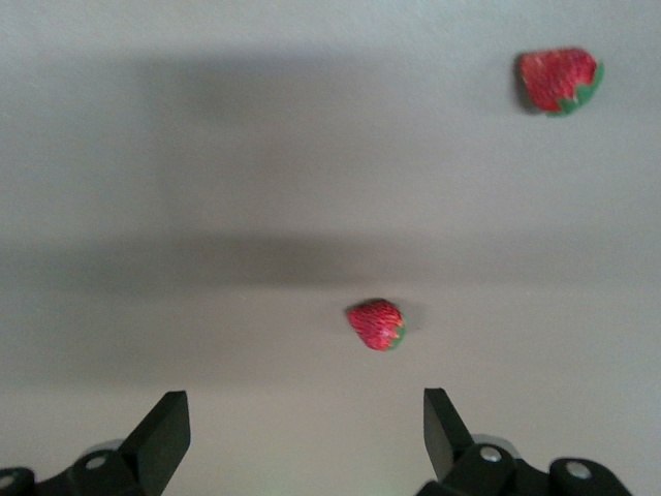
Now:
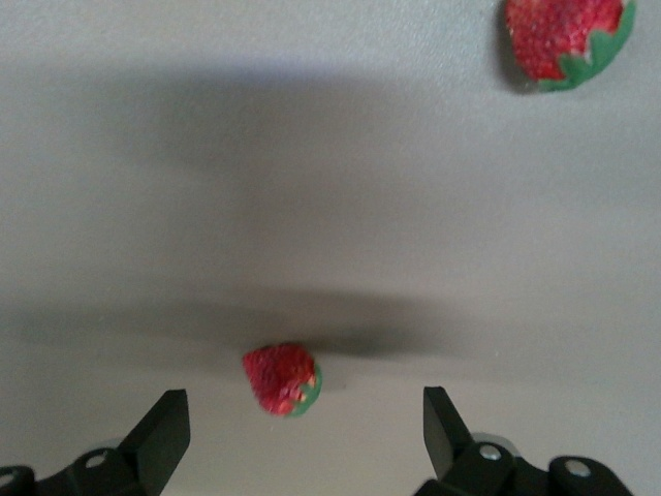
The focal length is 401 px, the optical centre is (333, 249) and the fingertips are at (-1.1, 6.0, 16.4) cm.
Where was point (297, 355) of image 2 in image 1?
[388, 308]
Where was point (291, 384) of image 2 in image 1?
[386, 327]
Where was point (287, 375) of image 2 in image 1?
[383, 322]
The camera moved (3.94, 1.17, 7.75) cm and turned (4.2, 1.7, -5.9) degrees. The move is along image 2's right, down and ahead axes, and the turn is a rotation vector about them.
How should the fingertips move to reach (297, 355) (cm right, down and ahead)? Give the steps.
Match in image 1: (388, 308)
Lens distortion: small
Without the rotation = (388, 308) rotated by (-4.2, -1.7, 5.9) degrees = (369, 343)
Disparity in x = 369 - 297 = 72 px
Pixels from centre = 369 - 333 = 36 px
Depth = (focal length * move right - pixels from centre * move ahead) / disparity = (401 * 3.94 - 36 * 7.75) / 72 = (1579.94 - 279) / 72 = 1300.94 / 72 = 18.1 cm
Right of the camera = (x - centre x) * depth / focal length = (297 - 333) * 18.1 / 401 = -1.6 cm
Down from the camera = (y - centre y) * depth / focal length = (355 - 249) * 18.1 / 401 = 4.8 cm
From the fingertips = (right, down, depth) - fingertips = (-1.6, 4.8, 18.1) - (-1.1, 6.0, 16.4) = (-0.5, -1.2, 1.7) cm
Between the fingers? no
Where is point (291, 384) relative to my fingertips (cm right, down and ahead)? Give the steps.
Match in image 1: (386, 327)
Lens distortion: small
Without the rotation = (386, 327) rotated by (-4.2, -1.7, 5.9) degrees = (365, 362)
Disparity in x = 365 - 291 = 74 px
Pixels from centre = 365 - 333 = 32 px
Depth = (focal length * move right - pixels from centre * move ahead) / disparity = (401 * 3.94 - 32 * 7.75) / 74 = (1579.94 - 248) / 74 = 1331.94 / 74 = 18.0 cm
Right of the camera = (x - centre x) * depth / focal length = (291 - 333) * 18.0 / 401 = -1.9 cm
Down from the camera = (y - centre y) * depth / focal length = (384 - 249) * 18.0 / 401 = 6.1 cm
From the fingertips = (right, down, depth) - fingertips = (-1.9, 6.1, 18.0) - (-1.1, 6.0, 16.4) = (-0.8, 0.1, 1.6) cm
Between the fingers? no
